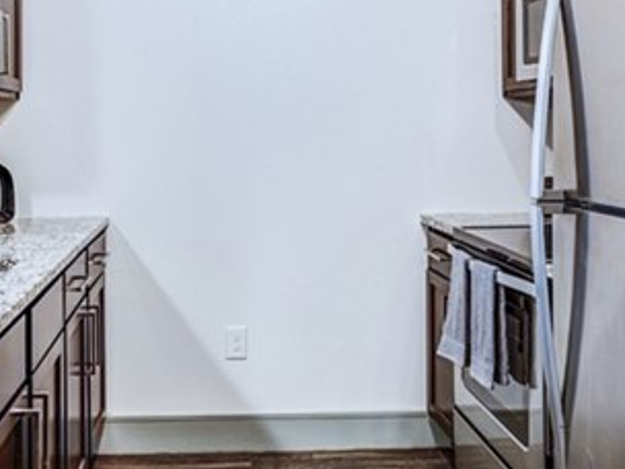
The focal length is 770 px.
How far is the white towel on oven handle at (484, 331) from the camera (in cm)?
226.0
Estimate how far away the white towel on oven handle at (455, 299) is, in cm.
243.2
